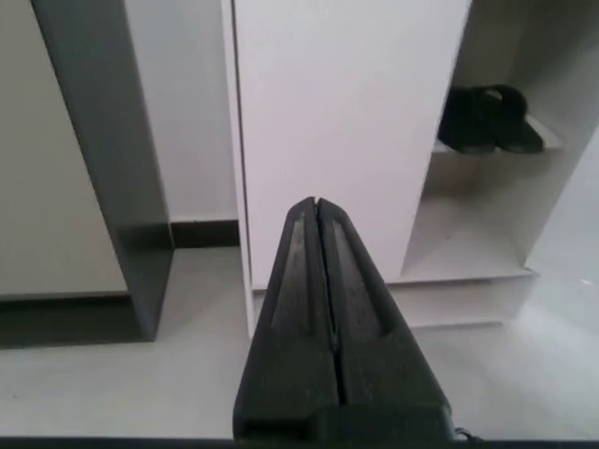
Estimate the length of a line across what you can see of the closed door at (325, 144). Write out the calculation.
Physical span ≈ 22.3 cm
Edge pixels: (242, 144), (433, 144)
Span in the image = 433 - 242 = 191 px
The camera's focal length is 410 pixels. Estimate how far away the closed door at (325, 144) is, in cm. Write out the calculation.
Distance = focal length × physical span / span in the image = 410 × 22.3 / 191 = 47.9 cm
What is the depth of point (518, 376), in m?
0.658
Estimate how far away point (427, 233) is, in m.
0.711
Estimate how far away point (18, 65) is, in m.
0.392
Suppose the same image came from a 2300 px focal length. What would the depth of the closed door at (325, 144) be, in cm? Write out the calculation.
Distance = focal length × physical span / span in the image = 2300 × 22.3 / 191 = 268.5 cm
